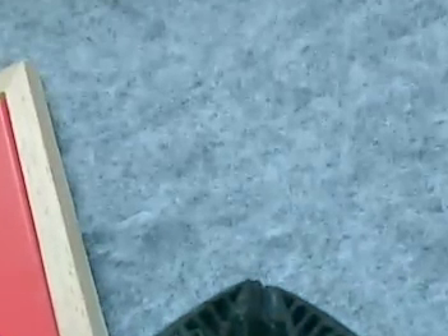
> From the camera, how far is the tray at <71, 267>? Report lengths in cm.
17.4
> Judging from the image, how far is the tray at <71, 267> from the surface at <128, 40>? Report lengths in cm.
8.4
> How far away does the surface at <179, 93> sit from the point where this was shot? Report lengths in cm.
19.7
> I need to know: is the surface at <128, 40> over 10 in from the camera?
Nope
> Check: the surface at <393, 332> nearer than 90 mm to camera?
Nope
